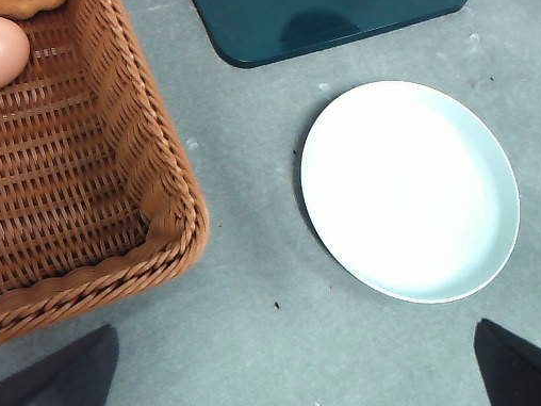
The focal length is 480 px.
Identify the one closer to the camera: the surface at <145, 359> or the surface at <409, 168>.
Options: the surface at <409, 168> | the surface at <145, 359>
the surface at <145, 359>

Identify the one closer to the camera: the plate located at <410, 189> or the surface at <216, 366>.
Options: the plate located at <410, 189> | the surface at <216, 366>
the surface at <216, 366>

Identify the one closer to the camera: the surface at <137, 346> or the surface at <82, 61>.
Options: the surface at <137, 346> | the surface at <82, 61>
the surface at <137, 346>

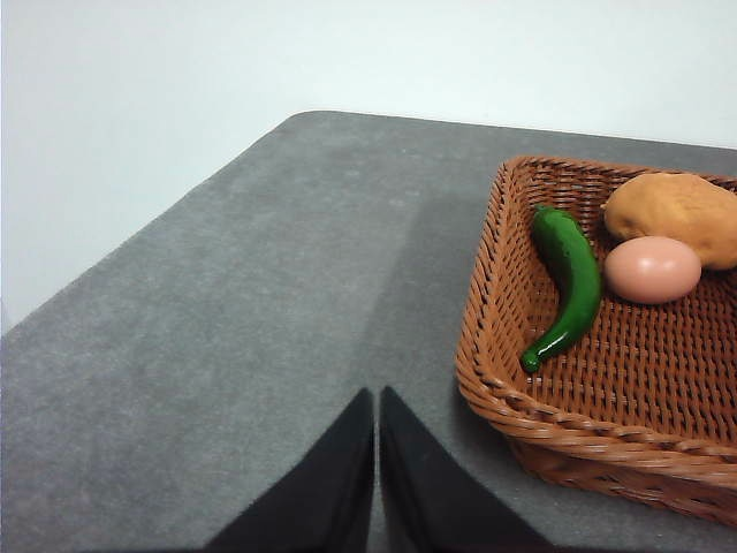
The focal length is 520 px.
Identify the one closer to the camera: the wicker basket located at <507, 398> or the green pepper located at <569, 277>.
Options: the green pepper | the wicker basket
the wicker basket

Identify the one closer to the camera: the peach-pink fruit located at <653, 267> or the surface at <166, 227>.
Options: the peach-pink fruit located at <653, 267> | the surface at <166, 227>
the peach-pink fruit located at <653, 267>

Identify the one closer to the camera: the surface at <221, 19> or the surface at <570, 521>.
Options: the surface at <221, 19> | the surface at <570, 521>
the surface at <570, 521>

